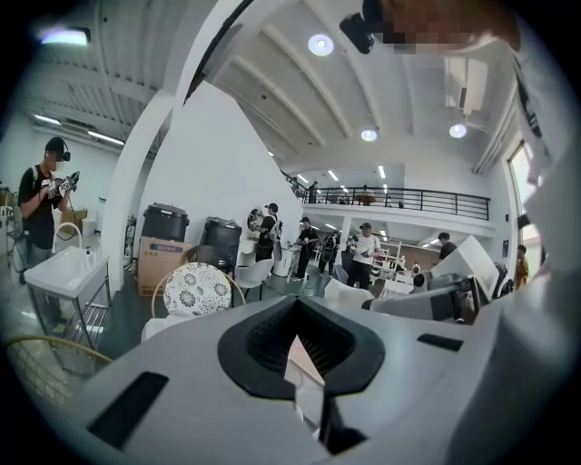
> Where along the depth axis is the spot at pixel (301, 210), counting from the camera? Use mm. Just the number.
4356
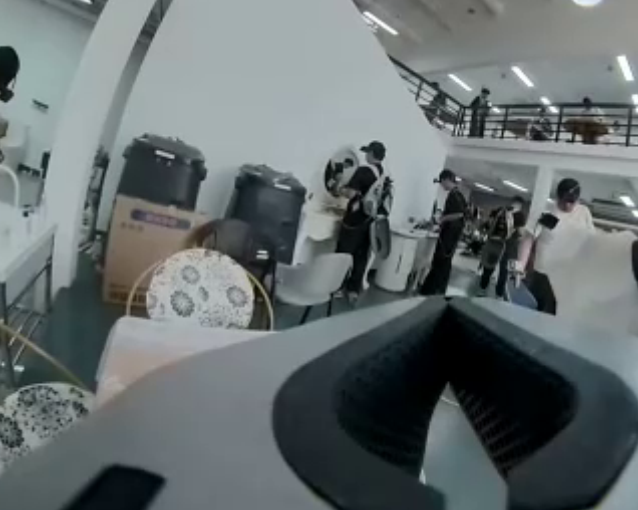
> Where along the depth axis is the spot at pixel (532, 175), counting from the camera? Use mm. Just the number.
4981
